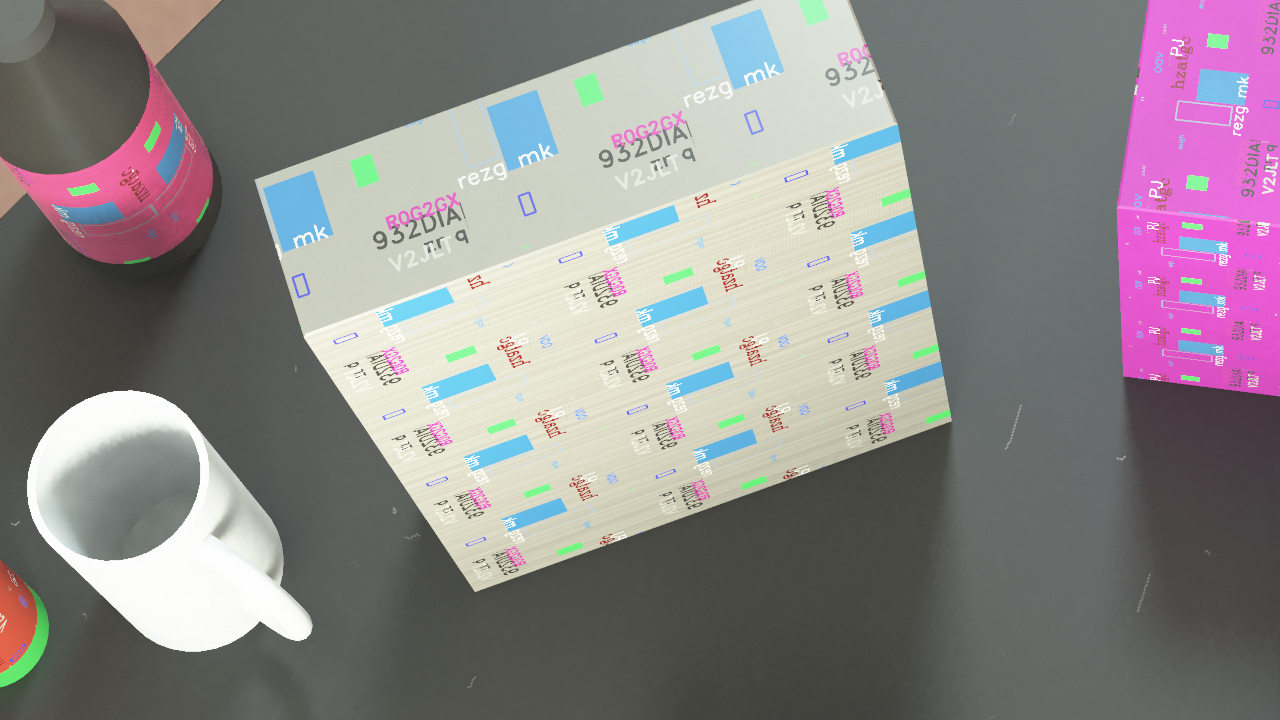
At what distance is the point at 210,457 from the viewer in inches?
48.99

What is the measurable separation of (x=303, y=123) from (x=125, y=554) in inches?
7.29

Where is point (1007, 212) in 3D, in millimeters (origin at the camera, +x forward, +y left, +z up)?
(1348, -138, 56)

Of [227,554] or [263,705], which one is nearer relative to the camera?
[227,554]

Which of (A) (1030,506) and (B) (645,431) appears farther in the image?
(A) (1030,506)

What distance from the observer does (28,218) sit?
1.404 m

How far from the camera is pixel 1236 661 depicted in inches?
50.34

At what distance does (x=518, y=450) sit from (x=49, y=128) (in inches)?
8.29

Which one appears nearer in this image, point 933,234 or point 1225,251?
point 1225,251

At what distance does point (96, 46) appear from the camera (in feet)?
4.152

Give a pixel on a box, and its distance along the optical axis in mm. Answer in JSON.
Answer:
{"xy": [623, 285], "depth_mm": 1106}

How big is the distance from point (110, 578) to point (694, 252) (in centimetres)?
26.9

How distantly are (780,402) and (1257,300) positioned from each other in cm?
16.7

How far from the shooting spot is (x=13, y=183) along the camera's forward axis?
1983mm

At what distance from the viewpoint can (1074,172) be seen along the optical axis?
53.12 inches

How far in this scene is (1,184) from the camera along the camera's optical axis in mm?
1974

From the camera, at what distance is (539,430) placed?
119.6cm

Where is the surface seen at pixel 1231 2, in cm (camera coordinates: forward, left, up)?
(118.0, -19.5, 11.8)
